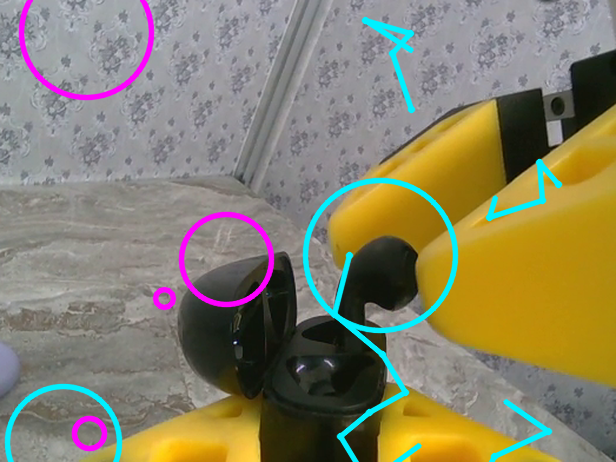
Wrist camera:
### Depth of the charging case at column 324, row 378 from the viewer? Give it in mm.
76

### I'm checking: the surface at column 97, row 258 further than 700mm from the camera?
No.

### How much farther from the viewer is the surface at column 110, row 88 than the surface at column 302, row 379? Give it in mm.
519

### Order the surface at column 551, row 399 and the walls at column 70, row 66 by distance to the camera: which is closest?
walls at column 70, row 66

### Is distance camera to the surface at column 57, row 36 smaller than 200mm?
No.

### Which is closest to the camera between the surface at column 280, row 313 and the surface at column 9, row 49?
surface at column 280, row 313

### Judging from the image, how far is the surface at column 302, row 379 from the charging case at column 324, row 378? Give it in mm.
4

